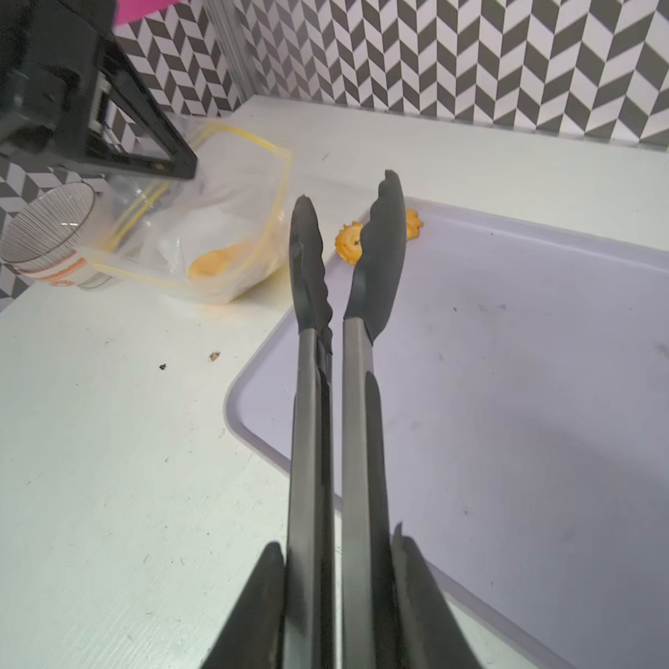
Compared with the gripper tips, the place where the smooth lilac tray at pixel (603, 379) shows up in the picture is higher.
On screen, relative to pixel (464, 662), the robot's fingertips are higher.
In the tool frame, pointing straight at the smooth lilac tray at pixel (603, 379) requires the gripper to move down.
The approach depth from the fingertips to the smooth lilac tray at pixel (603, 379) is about 152 mm.
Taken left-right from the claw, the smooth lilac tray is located 196 mm to the right.
